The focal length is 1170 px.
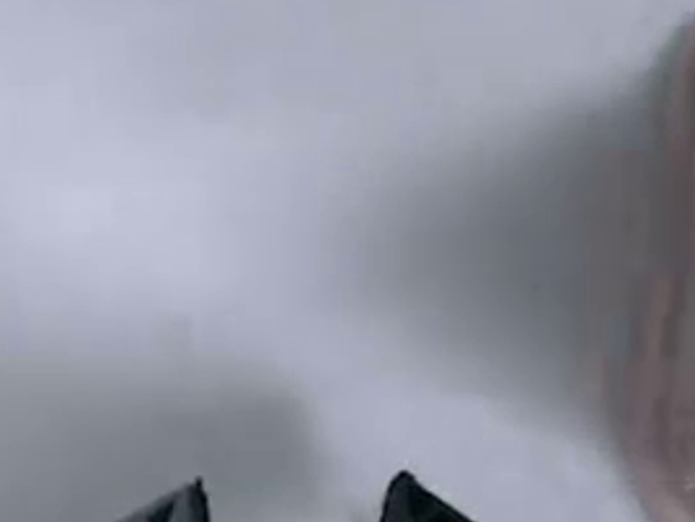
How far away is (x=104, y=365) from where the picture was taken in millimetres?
152

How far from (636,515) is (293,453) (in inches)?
1.85

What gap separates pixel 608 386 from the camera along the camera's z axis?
16.1 cm

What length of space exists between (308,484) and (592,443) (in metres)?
0.039

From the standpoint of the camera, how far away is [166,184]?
0.152m

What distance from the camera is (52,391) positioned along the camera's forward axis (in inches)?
5.94

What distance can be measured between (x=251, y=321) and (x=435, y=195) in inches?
1.16

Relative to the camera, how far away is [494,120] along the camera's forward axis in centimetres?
15.7

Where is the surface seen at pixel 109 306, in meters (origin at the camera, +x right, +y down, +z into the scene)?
(-0.031, 0.006, 0.152)

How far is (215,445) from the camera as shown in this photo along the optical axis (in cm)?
15.4

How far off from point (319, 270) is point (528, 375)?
0.104ft

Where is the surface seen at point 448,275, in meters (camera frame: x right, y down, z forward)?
(0.013, 0.002, 0.157)

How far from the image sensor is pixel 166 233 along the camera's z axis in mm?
152

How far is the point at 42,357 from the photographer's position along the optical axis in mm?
151

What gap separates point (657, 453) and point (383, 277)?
44 millimetres

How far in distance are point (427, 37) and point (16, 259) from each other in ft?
0.200

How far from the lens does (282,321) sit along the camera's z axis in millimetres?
154

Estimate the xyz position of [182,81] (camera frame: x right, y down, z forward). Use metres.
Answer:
(-0.021, -0.023, 0.152)
